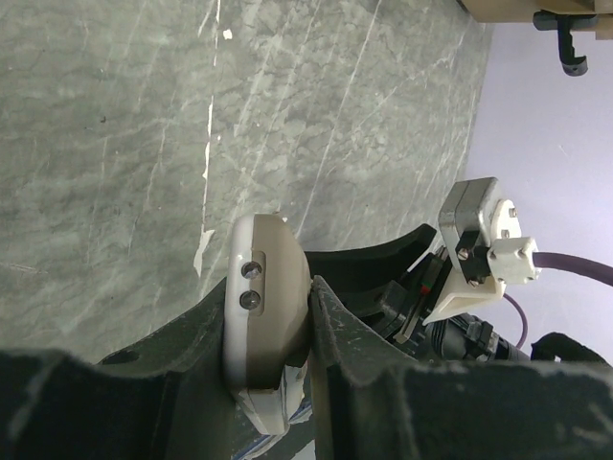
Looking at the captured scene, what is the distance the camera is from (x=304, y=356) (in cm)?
11.6

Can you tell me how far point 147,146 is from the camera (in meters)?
0.219

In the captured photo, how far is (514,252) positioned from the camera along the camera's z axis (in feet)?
0.659

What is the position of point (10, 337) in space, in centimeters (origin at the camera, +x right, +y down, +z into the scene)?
(-13.6, 4.9, 18.3)

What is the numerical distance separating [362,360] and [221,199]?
8.38 inches

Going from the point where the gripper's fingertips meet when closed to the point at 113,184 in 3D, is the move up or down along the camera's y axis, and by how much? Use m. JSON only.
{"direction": "up", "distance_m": 0.042}

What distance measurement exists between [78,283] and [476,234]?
0.661 ft

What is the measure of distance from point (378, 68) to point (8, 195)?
33.7 centimetres

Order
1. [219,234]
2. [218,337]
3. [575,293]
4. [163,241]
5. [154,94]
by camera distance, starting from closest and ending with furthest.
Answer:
[218,337] < [154,94] < [163,241] < [219,234] < [575,293]

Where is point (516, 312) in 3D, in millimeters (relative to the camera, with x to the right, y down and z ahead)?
(378, 149, 749)

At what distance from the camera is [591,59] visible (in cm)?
64.5

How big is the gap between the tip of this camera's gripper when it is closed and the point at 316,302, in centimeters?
3.7

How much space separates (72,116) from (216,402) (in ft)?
0.514

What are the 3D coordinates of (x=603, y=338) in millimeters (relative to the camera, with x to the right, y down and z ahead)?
(481, 176, 674)

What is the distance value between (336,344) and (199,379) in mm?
28

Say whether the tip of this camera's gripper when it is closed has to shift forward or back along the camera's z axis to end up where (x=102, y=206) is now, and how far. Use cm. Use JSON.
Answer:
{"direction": "forward", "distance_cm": 5.7}

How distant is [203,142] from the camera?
9.82 inches

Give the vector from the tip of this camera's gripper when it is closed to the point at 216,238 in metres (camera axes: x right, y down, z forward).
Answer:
(-0.050, -0.013, 0.128)

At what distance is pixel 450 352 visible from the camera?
262 millimetres

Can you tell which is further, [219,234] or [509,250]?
[219,234]

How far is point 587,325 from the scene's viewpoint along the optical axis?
68.5cm

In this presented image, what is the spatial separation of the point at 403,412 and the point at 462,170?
747 millimetres

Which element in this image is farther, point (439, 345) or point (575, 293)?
point (575, 293)

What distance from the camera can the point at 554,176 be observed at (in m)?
0.690

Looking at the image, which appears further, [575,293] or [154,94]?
[575,293]

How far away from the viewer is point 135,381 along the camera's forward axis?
0.146 ft

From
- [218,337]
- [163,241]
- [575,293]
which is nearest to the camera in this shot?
[218,337]
